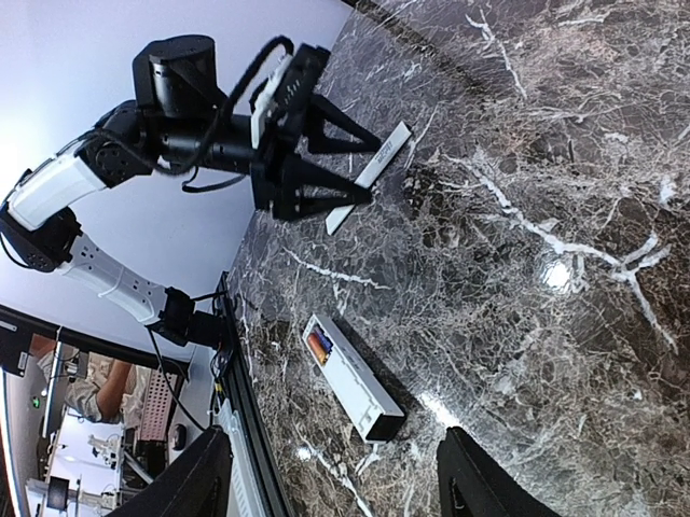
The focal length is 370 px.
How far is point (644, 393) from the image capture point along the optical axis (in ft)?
0.384

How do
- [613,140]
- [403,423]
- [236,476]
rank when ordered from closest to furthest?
[613,140] → [403,423] → [236,476]

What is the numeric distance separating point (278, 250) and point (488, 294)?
394 mm

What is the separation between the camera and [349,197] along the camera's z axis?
303 mm

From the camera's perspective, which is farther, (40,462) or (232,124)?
(40,462)

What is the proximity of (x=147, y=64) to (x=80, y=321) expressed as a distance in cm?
76.8

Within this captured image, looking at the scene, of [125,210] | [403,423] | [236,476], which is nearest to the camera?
[403,423]

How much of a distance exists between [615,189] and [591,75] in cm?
8.7

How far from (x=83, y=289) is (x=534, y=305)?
0.902 metres

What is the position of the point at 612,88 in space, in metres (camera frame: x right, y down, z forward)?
(0.170, -0.105, 0.165)

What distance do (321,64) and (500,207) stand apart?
0.154m

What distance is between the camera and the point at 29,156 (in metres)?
0.587

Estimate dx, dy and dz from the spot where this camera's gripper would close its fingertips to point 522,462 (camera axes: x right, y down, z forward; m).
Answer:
(0.098, 0.055, 0.063)

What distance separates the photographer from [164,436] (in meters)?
0.966

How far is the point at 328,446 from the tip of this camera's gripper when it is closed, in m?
0.240

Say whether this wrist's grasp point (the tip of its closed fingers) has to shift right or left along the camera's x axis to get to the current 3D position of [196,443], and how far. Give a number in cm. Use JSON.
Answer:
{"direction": "left", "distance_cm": 3.5}

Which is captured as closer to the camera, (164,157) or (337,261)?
(164,157)

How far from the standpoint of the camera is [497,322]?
20.4 centimetres

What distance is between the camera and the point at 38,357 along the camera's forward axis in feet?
2.747

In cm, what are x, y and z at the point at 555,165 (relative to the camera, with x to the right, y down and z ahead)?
(13.6, -5.8, 19.5)

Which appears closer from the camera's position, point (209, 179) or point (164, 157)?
point (164, 157)

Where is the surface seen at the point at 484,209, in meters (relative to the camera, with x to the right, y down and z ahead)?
(0.103, -0.035, 0.240)

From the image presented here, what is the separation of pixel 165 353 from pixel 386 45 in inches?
33.47

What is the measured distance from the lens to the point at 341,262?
1.272ft

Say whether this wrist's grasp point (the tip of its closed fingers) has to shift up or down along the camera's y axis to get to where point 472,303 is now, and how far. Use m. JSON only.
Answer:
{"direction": "up", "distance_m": 0.024}

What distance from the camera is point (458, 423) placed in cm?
20.2

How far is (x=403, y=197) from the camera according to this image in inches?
12.91
